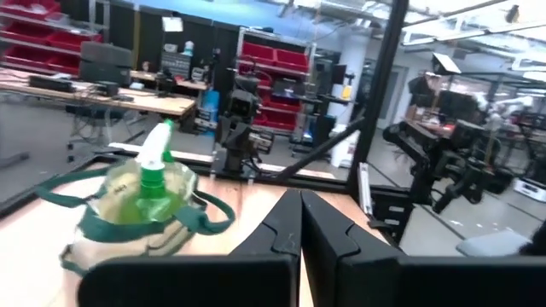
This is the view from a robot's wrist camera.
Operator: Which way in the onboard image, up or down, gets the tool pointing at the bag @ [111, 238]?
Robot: down
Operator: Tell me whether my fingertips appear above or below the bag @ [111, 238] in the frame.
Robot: above
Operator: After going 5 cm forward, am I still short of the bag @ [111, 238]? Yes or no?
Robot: yes
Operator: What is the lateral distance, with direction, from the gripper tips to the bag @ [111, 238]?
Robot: left: 16.0 cm
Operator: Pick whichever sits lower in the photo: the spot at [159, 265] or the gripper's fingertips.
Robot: the spot at [159, 265]
